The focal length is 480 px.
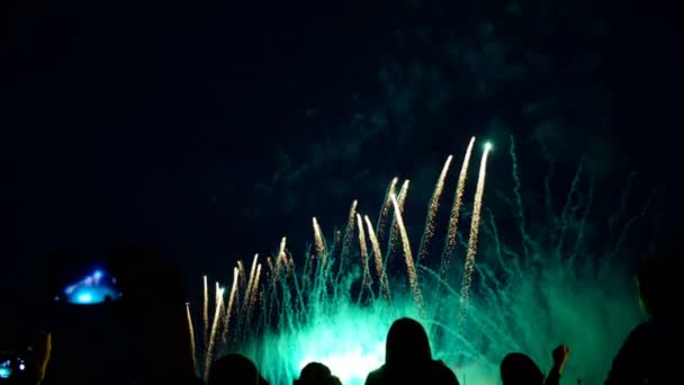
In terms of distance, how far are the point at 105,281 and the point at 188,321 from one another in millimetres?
1966

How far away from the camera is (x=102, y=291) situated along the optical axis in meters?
5.83

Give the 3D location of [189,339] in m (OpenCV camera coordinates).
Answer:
(-1.34, 1.29, 4.22)

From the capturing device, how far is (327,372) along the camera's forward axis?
485 centimetres

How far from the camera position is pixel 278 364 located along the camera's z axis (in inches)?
2744

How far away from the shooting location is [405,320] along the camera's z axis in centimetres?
320

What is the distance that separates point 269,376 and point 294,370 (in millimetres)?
9117

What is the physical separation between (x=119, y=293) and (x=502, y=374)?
320 centimetres

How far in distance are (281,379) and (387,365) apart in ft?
233

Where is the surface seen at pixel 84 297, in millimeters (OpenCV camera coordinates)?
(-3386, 1385, 6328)

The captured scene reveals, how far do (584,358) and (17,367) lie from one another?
6609 centimetres

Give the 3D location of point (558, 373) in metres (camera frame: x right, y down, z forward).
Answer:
(1.71, 1.42, 3.79)

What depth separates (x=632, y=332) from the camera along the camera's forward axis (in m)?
2.81

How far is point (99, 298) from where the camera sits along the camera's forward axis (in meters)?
6.03

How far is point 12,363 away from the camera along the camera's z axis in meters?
5.65

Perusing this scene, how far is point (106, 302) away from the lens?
534cm

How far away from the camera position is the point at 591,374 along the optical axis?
59.3 meters
